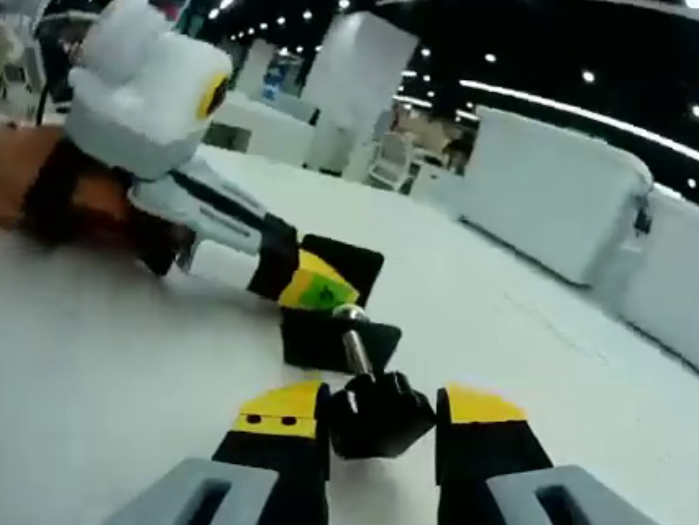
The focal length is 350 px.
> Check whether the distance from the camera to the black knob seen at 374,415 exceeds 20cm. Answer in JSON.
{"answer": false}
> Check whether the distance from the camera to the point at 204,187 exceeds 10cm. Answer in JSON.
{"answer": true}
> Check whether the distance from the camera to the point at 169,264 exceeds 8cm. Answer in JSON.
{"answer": true}
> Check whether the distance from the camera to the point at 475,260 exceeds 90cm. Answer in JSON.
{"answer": false}
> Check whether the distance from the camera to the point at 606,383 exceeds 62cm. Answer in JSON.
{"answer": false}
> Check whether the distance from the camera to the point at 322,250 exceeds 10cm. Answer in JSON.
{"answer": true}
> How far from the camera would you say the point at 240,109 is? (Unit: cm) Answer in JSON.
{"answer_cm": 179.1}
